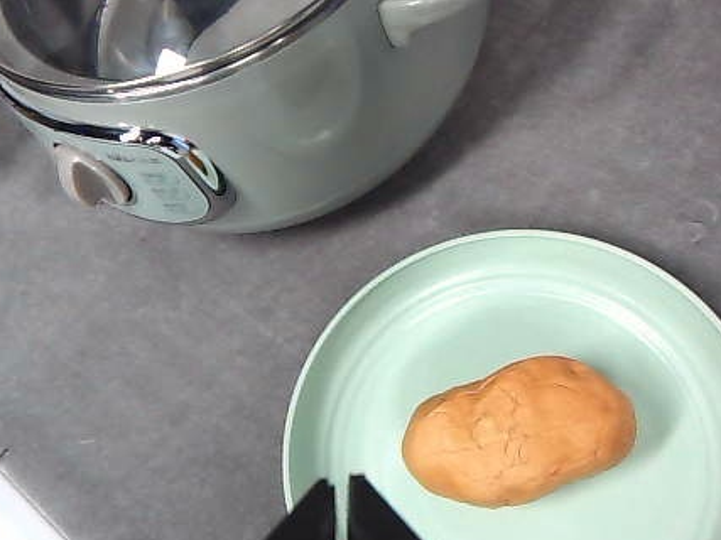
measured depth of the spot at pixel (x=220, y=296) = 16.3 inches
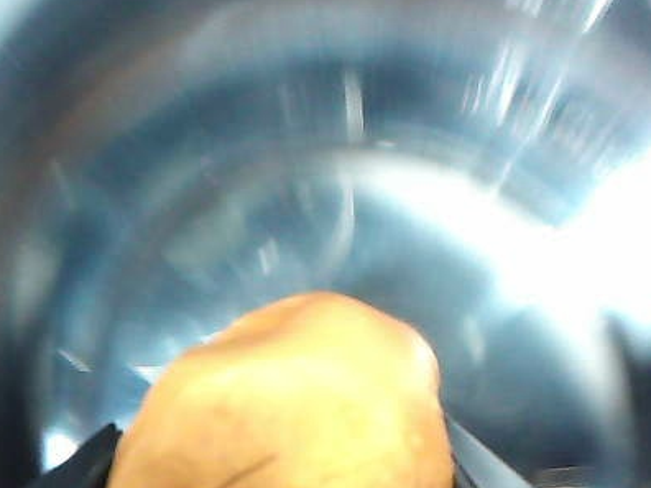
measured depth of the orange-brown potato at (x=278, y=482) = 3.2 inches
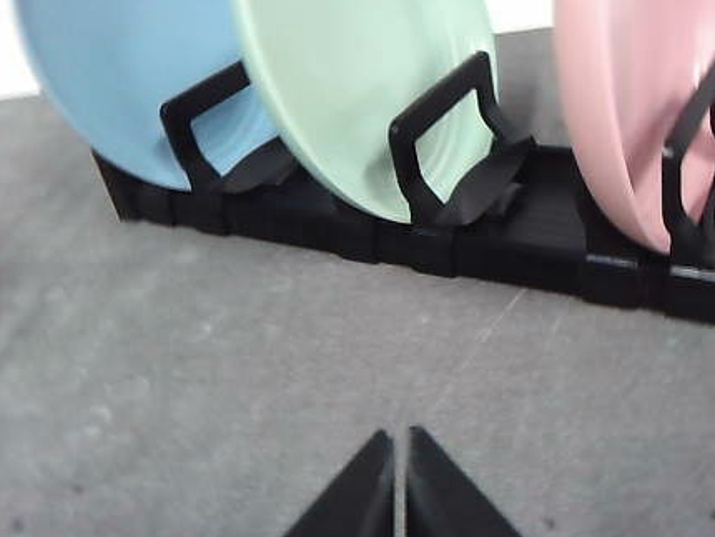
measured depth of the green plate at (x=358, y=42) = 15.9 inches
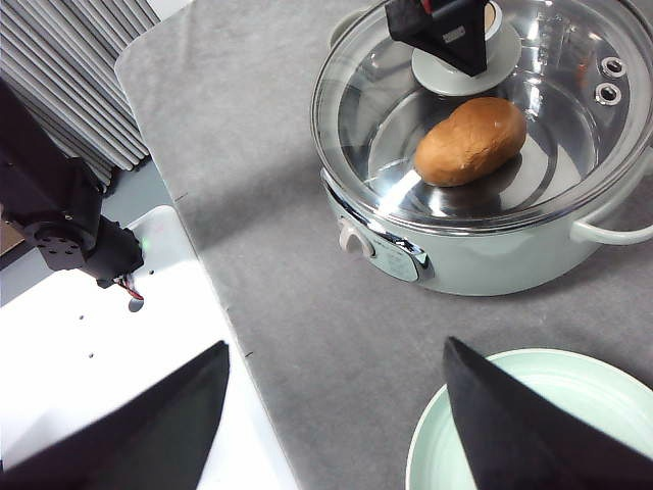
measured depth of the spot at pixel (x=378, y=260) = 14.7 inches
